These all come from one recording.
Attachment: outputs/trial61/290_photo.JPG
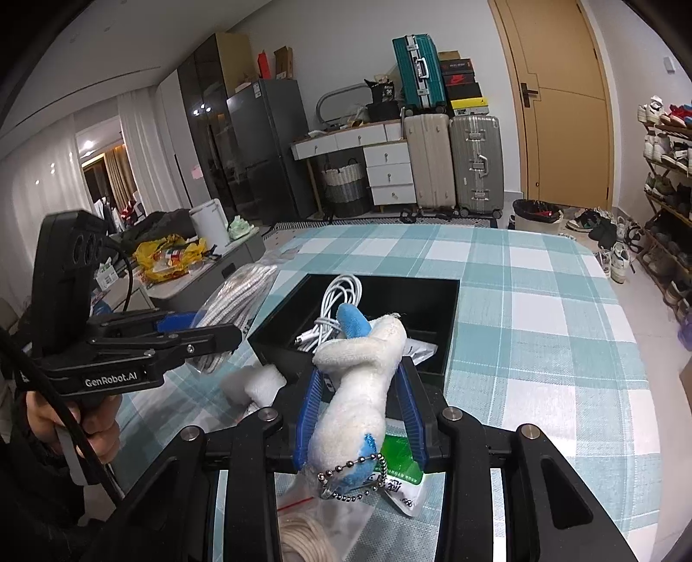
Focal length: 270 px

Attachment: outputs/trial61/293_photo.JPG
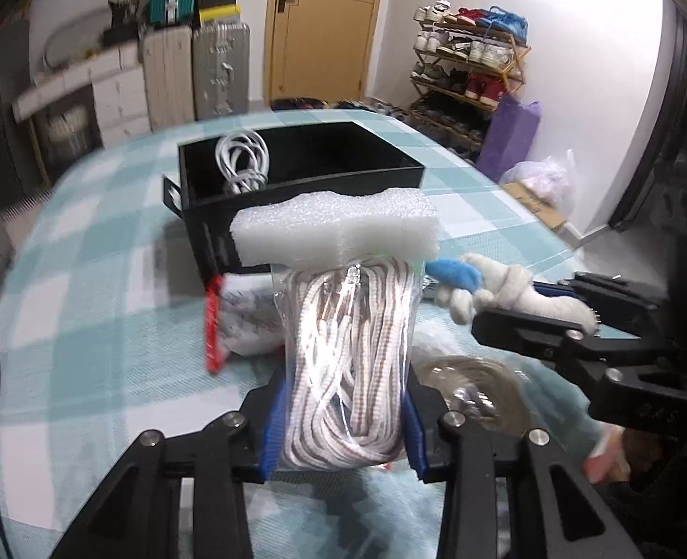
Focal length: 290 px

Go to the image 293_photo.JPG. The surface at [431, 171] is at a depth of 1.3ft.
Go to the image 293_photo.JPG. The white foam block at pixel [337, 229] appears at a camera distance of 0.3ft.
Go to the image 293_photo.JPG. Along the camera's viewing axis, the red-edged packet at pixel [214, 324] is 0.5ft out.
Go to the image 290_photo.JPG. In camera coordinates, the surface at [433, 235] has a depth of 1.7ft.
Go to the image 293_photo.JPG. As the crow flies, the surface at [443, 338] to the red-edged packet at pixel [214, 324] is 0.5ft.
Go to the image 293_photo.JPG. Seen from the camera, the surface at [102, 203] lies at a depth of 0.9ft.
